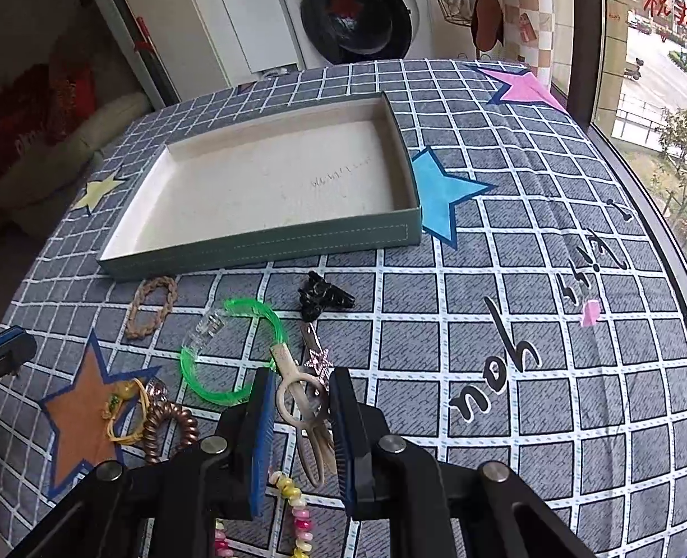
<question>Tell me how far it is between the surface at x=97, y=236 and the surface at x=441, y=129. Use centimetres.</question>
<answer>43.1 cm</answer>
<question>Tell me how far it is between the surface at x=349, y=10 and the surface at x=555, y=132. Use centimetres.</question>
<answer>116.1 cm</answer>
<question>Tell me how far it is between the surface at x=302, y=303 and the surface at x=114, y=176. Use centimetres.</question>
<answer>44.0 cm</answer>
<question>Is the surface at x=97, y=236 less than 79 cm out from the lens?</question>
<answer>yes</answer>
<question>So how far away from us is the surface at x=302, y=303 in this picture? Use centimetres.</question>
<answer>22.9 cm</answer>
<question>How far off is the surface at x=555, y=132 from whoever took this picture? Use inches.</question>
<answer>12.8 in</answer>
